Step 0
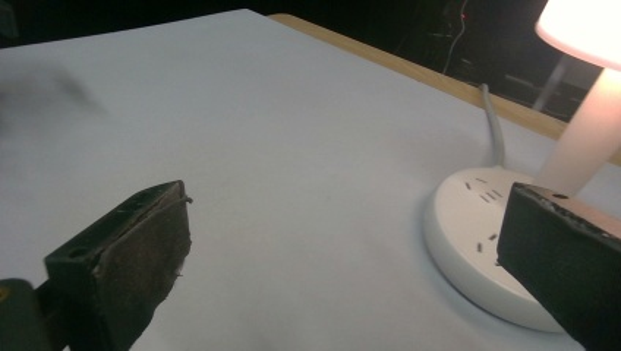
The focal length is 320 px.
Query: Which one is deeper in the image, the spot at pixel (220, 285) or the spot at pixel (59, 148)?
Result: That's the spot at pixel (59, 148).
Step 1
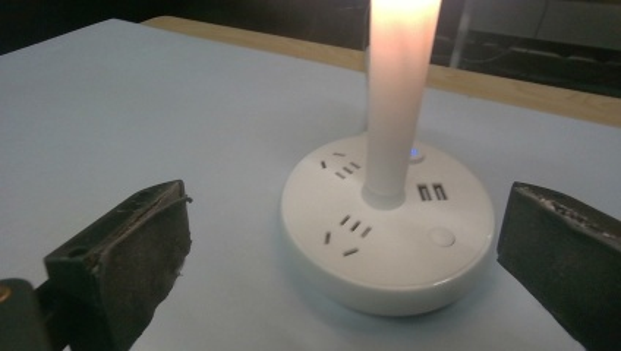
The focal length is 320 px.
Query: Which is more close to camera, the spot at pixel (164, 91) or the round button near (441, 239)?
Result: The round button near (441, 239) is nearer the lens.
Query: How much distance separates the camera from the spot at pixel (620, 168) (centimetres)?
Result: That's 22.6 cm.
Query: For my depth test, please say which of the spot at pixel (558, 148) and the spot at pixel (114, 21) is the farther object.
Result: The spot at pixel (114, 21) is farther.
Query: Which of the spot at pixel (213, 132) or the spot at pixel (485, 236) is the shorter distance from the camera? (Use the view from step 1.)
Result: That would be the spot at pixel (485, 236).
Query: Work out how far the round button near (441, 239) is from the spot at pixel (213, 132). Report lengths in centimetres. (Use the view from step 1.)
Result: approx 21.0 cm
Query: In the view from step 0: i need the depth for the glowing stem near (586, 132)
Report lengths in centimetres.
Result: I'd say 15.1 cm.
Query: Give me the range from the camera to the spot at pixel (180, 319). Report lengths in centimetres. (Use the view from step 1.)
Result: Roughly 16.2 cm.
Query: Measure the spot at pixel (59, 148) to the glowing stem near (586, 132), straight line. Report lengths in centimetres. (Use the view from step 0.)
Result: roughly 37.6 cm
